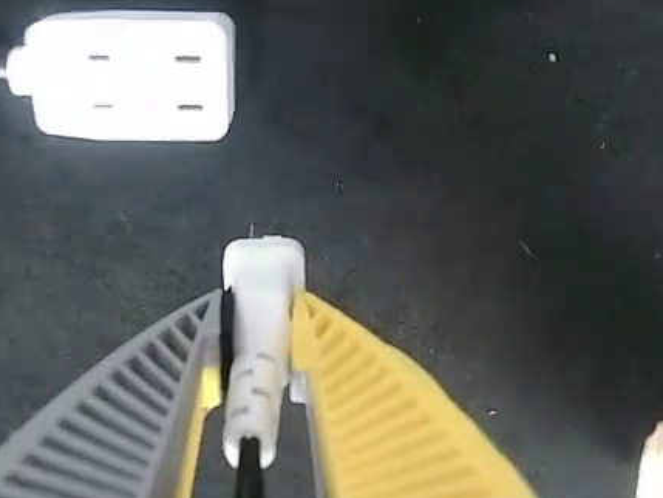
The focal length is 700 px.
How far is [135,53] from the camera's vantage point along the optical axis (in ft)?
0.532

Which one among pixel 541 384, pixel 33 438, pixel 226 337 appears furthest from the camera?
pixel 541 384

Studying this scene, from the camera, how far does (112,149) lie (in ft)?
0.640

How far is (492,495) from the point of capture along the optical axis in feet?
0.275

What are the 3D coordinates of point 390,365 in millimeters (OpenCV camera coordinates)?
(9, 17, 109)

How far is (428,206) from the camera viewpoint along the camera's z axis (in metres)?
0.205

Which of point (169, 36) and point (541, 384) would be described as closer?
point (169, 36)

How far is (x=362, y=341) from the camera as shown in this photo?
11.5cm

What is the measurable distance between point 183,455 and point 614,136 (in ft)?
0.491

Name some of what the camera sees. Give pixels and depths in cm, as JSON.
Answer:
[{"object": "black table", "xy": [540, 71], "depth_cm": 18.8}, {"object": "white two-prong plug", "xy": [261, 342], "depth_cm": 12.2}, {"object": "white outlet socket block", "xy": [125, 75], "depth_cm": 16.4}]

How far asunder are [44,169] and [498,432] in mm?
166

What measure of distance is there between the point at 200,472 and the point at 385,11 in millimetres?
166

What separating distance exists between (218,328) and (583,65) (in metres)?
0.125

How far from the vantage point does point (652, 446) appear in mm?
244

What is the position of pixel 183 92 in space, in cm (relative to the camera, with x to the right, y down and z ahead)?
(-3.6, -3.8, 16.6)

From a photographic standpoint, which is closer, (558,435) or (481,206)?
(481,206)

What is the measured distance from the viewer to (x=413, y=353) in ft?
0.746

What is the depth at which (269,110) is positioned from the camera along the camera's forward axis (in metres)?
0.191
